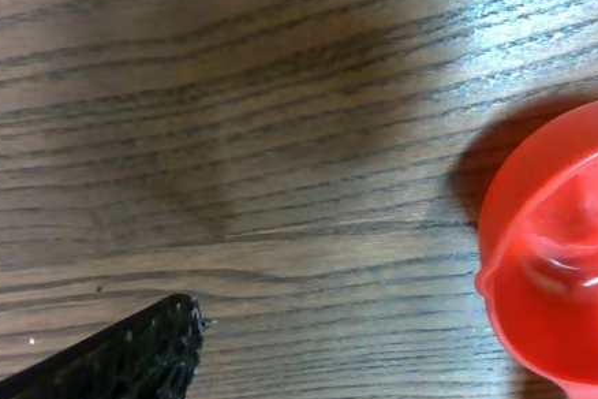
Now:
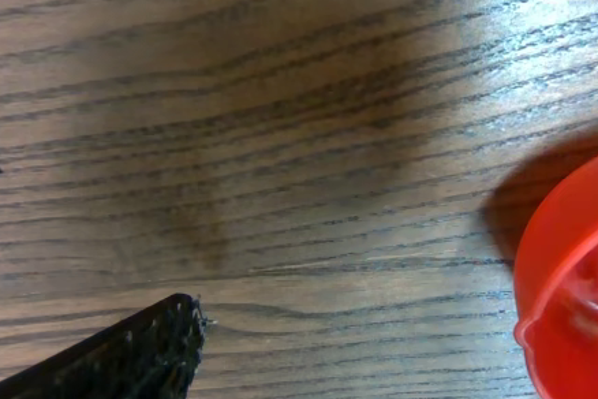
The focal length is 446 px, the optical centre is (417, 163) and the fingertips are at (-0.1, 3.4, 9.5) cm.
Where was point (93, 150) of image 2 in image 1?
[66, 119]
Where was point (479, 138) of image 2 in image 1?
[445, 104]
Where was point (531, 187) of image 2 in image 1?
[495, 152]
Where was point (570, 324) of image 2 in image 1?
[530, 279]
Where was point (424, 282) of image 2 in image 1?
[395, 245]
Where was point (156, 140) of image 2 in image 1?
[129, 107]
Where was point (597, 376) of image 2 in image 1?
[559, 330]
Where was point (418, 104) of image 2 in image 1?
[386, 71]
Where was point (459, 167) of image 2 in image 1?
[426, 132]
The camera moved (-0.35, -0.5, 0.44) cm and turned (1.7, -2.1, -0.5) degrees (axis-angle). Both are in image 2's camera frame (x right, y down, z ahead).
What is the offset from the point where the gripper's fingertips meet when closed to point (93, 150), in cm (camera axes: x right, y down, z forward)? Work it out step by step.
In image 1: (66, 119)
Lens distortion: small
Corrected for the turn = (66, 119) rotated by (-1.7, 2.1, 0.5) degrees = (93, 130)
Disparity in y = 130 - 150 = -20 px
Pixels from centre = 130 - 163 = -33 px
Depth = (focal length * move down - pixels from centre * move ahead) / disparity = (446 * (-0.5) - (-33) * 0.44) / (-20) = (-223 - (-14.52)) / (-20) = -208.48 / (-20) = 10.4 cm
Right of the camera = (x - centre x) * depth / focal length = (93 - 417) * 10.4 / 446 = -7.6 cm
Down from the camera = (y - centre y) * depth / focal length = (150 - 163) * 10.4 / 446 = -0.3 cm
Offset = (right, down, depth) - fingertips = (-7.6, -0.3, 10.4) - (-0.1, 3.4, 9.5) = (-7.5, -3.7, 0.9) cm
Between the fingers? no
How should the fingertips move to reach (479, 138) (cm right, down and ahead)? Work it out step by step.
In image 1: (445, 104)
Lens distortion: small
Corrected for the turn = (445, 104) rotated by (-1.7, 2.1, 0.5) degrees = (462, 118)
Disparity in y = 118 - 138 = -20 px
Pixels from centre = 118 - 163 = -45 px
Depth = (focal length * move down - pixels from centre * move ahead) / disparity = (446 * (-0.5) - (-45) * 0.44) / (-20) = (-223 - (-19.8)) / (-20) = -203.2 / (-20) = 10.2 cm
Right of the camera = (x - centre x) * depth / focal length = (479 - 417) * 10.2 / 446 = 1.4 cm
Down from the camera = (y - centre y) * depth / focal length = (138 - 163) * 10.2 / 446 = -0.6 cm
Offset = (right, down, depth) - fingertips = (1.4, -0.6, 10.2) - (-0.1, 3.4, 9.5) = (1.5, -4.0, 0.7) cm
Between the fingers? no
